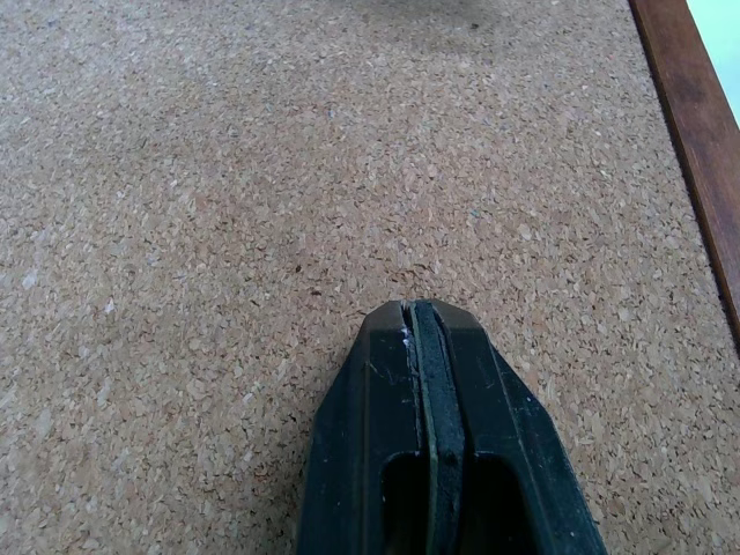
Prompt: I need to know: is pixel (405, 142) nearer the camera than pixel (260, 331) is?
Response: No

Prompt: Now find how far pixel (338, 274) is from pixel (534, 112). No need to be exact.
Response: Around 8 cm

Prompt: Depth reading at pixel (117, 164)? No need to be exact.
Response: Around 13 cm

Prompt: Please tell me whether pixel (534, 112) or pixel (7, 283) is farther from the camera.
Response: Pixel (534, 112)

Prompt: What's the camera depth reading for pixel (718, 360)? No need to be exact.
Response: Around 10 cm

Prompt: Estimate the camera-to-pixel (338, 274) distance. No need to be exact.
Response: Around 11 cm

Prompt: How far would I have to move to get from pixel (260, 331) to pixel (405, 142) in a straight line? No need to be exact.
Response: Around 7 cm

